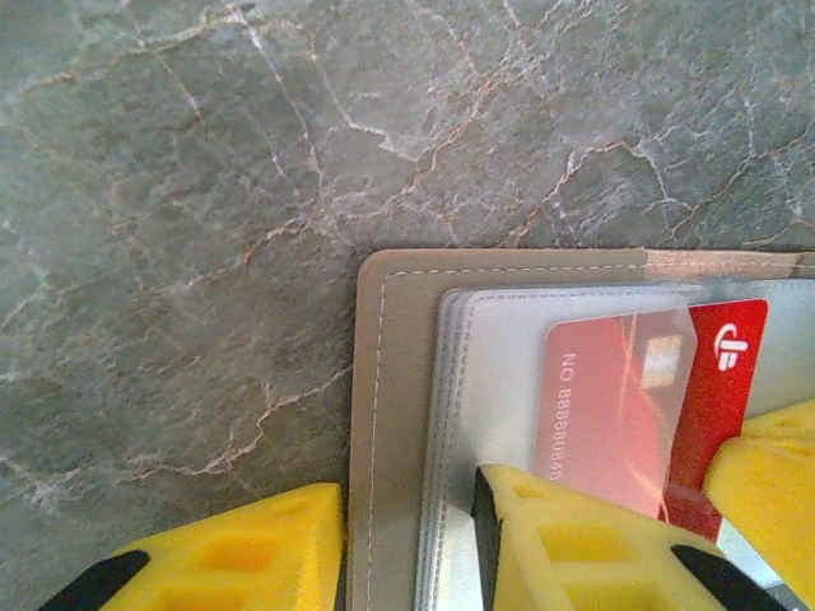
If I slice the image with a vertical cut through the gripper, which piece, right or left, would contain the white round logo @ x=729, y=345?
right
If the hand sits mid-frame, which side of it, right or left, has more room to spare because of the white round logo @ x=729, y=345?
left
